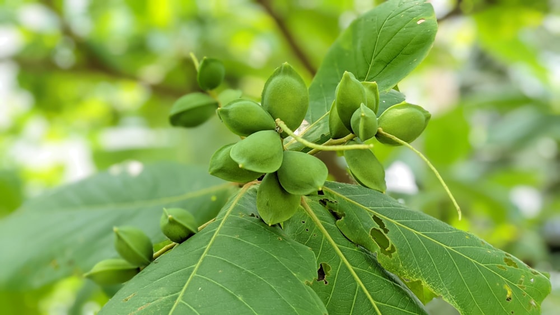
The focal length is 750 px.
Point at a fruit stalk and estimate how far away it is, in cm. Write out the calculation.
Pixel: (428, 164)
Edge pixels: (382, 128), (460, 219)
Size in the image = √((460 - 382)² + (219 - 128)²) = 120 px
Physical size ≈ 7.0 cm
Distance = focal length · physical size / size in the image = 750 · 7.0 / 120 = 43.8 cm
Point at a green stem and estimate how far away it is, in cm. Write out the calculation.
Pixel: (322, 146)
Edge pixels: (276, 125), (372, 147)
Size in the image = √((372 - 276)² + (147 - 125)²) = 98 px
Physical size ≈ 5.7 cm
Distance = focal length · physical size / size in the image = 750 · 5.7 / 98 = 43.6 cm
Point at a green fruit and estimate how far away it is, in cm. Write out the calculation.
Pixel: (286, 96)
Edge pixels: (279, 66), (293, 130)
Size in the image = √((293 - 279)² + (130 - 66)²) = 66 px
Physical size ≈ 3.9 cm
Distance = focal length · physical size / size in the image = 750 · 3.9 / 66 = 44.3 cm
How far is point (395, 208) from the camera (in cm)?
49.0
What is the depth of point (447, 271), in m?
0.47
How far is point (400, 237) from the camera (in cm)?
47.8
